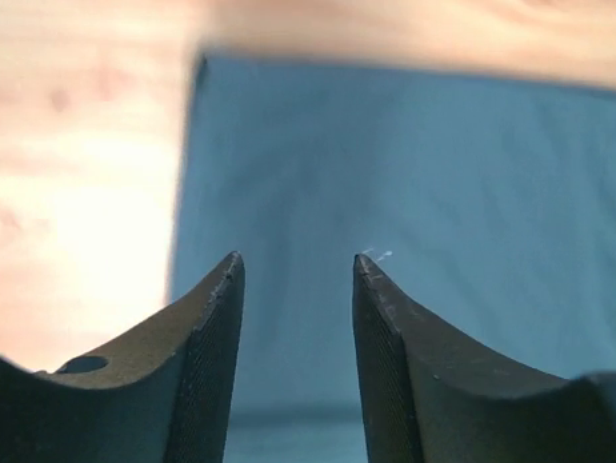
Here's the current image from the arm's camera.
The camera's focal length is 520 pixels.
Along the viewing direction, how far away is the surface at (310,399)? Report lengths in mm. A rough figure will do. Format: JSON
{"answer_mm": 319}

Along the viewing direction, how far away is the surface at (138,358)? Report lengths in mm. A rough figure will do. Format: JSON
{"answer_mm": 78}

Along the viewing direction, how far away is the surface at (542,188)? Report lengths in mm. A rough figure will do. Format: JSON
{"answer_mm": 315}

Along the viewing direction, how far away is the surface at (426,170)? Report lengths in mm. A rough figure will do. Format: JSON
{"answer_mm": 298}

